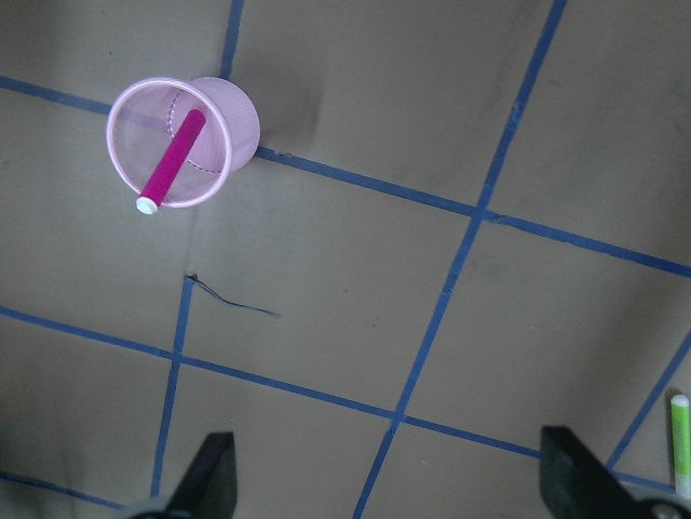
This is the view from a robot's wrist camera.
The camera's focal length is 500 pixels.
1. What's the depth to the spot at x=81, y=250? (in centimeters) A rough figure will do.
It's about 50 cm away.
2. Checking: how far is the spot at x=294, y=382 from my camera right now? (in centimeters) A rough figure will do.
54 cm from the camera.
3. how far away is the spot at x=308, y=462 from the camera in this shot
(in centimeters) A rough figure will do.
The camera is 58 cm from the spot at x=308, y=462.
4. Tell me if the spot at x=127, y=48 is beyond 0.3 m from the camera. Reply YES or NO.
YES
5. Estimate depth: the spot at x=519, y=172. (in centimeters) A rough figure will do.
The spot at x=519, y=172 sits about 43 cm away.
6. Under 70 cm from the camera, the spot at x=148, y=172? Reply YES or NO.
YES
